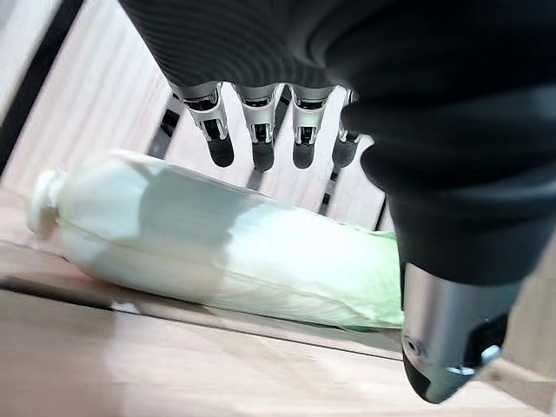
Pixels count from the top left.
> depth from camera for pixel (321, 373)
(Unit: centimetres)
11.8 centimetres.
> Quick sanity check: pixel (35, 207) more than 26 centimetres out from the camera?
No.
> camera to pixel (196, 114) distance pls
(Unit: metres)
0.122 metres.
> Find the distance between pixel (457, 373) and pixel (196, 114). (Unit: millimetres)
131 millimetres.
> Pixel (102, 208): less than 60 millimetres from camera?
No.
